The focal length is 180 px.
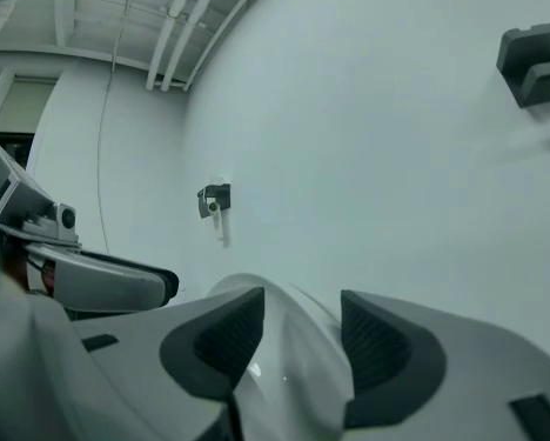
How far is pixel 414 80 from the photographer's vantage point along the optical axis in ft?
0.75

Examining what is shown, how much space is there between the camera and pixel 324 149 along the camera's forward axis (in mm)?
416

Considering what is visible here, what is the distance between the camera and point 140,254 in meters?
1.41

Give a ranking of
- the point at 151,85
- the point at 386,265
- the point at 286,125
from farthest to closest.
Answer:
the point at 151,85 → the point at 286,125 → the point at 386,265

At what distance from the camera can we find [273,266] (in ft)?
1.93

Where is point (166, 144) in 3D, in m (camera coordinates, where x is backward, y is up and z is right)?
(-1.626, 0.761, -1.151)

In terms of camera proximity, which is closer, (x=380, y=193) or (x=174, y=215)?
(x=380, y=193)

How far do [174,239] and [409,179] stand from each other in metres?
1.81

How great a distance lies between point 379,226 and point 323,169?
0.641 feet

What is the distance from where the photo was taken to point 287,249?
53.3 cm

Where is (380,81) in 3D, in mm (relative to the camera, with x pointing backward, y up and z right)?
(-285, 313, 230)

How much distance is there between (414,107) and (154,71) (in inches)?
87.50

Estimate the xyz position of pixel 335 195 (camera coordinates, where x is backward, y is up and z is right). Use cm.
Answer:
(-39.9, 5.8, 14.3)

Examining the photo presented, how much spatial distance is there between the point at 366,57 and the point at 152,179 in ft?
6.14

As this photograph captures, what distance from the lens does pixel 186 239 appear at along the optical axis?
145.4cm

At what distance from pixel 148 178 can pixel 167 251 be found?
0.70 m

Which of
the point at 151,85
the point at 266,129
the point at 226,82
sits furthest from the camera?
the point at 151,85

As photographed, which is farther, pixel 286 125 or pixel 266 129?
pixel 266 129

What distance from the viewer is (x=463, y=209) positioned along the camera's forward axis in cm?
19.8

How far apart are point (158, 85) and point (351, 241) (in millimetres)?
2443

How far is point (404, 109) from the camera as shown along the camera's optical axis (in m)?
0.26

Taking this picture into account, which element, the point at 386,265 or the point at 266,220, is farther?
the point at 266,220

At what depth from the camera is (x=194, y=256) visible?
1.27 m
